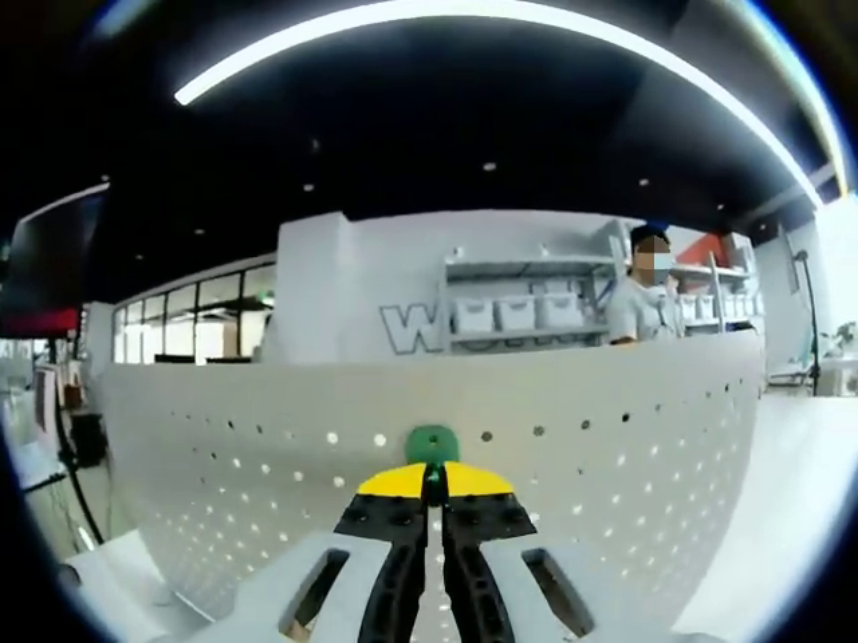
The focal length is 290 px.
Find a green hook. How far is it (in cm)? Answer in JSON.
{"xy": [432, 445], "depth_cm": 12.5}
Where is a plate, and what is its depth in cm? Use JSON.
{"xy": [602, 470], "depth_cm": 12.1}
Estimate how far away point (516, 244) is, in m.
2.657
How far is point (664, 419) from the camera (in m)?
0.120
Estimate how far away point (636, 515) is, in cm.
11.5
